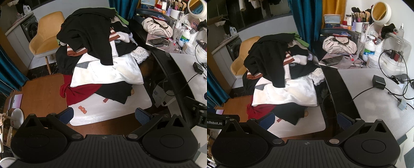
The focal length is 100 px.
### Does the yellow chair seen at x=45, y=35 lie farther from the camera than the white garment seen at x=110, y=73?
Yes.

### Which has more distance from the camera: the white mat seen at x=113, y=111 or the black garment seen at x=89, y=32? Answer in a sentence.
Of the black garment seen at x=89, y=32 and the white mat seen at x=113, y=111, the more distant from the viewpoint is the white mat.

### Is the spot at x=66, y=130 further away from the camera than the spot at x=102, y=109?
No.

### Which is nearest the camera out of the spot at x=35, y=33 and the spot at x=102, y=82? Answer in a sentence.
The nearer to the camera, of the spot at x=35, y=33 and the spot at x=102, y=82, is the spot at x=102, y=82.

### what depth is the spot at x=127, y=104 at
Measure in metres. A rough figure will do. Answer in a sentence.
Looking through the camera, the spot at x=127, y=104 is about 0.57 m away.

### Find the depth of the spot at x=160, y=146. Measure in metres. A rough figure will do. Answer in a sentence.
Relative to the camera, the spot at x=160, y=146 sits at a depth of 0.04 m.

